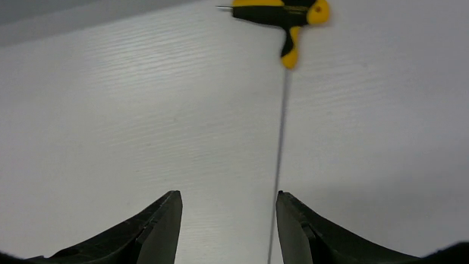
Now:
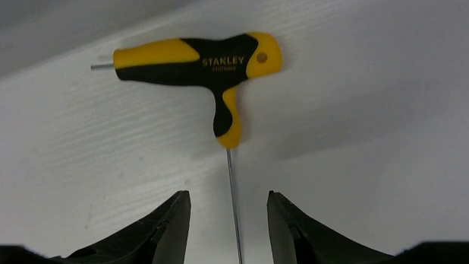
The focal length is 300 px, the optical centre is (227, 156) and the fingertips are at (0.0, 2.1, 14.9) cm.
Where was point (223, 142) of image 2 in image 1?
[284, 61]
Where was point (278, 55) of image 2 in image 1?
[327, 9]
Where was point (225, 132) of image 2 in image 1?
[287, 53]
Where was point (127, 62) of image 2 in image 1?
[241, 4]
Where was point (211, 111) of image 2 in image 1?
[279, 45]
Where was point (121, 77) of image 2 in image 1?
[234, 15]
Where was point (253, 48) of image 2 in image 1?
[313, 1]
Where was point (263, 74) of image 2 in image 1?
[317, 24]
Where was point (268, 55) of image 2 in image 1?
[321, 8]
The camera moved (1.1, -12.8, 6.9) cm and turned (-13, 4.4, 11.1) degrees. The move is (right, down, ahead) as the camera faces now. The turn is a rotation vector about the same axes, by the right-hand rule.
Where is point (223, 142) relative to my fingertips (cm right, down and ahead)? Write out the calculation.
Match in image 1: (284, 61)
Lens distortion: small
Corrected for the turn = (284, 61) rotated by (13, -4.4, -11.1) degrees = (237, -28)
Shift in y = -28 - 142 = -170 px
Pixels from centre = -28 - 156 = -184 px
Depth = (focal length * move down - pixels from centre * move ahead) / shift = (300 * (-12.8) - (-184) * 6.9) / (-170) = (-3840 - (-1269.6)) / (-170) = -2570.4 / (-170) = 15.1 cm
Right of the camera = (x - centre x) * depth / focal length = (223 - 227) * 15.1 / 300 = -0.2 cm
Down from the camera = (y - centre y) * depth / focal length = (142 - 156) * 15.1 / 300 = -0.7 cm
From the fingertips = (right, down, depth) - fingertips = (-0.2, -0.7, 15.1) - (0.0, 2.1, 14.9) = (-0.2, -2.8, 0.2) cm
Between the fingers? no
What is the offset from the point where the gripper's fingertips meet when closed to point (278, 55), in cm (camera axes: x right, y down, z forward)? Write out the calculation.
Match in image 1: (327, 9)
Lens distortion: small
Corrected for the turn = (327, 9) rotated by (13, -4.4, -11.1) degrees = (275, -101)
Shift in y = -101 - 55 = -156 px
Pixels from centre = -101 - 156 = -257 px
Depth = (focal length * move down - pixels from centre * move ahead) / shift = (300 * (-12.8) - (-257) * 6.9) / (-156) = (-3840 - (-1773.3)) / (-156) = -2066.7 / (-156) = 13.2 cm
Right of the camera = (x - centre x) * depth / focal length = (278 - 227) * 13.2 / 300 = 2.2 cm
Down from the camera = (y - centre y) * depth / focal length = (55 - 156) * 13.2 / 300 = -4.4 cm
From the fingertips = (right, down, depth) - fingertips = (2.2, -4.4, 13.2) - (0.0, 2.1, 14.9) = (2.2, -6.5, -1.7) cm
Between the fingers? no
